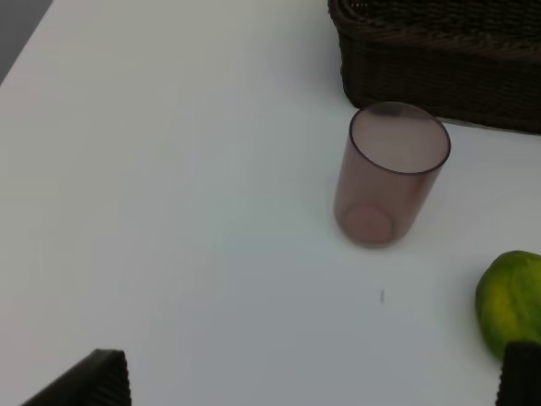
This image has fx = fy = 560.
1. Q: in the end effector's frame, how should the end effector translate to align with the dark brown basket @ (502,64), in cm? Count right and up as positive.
[+16.2, +1.7]
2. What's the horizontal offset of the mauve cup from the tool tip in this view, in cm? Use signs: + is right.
+6.8
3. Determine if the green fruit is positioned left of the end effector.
no
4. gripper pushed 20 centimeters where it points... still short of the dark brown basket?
yes
